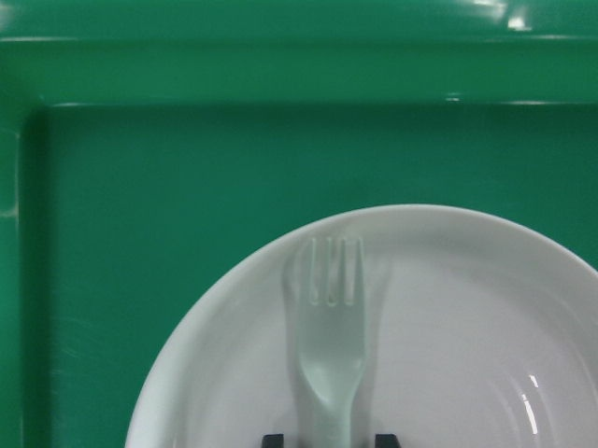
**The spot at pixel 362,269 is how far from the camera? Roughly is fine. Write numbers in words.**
fifteen centimetres

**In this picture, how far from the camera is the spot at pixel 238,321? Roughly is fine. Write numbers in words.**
fifteen centimetres

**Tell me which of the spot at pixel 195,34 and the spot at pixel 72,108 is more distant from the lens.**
the spot at pixel 72,108

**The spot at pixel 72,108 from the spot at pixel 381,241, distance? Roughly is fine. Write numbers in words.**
twelve centimetres

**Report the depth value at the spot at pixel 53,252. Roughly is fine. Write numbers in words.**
sixteen centimetres

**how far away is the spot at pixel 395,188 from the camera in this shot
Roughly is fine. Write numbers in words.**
sixteen centimetres

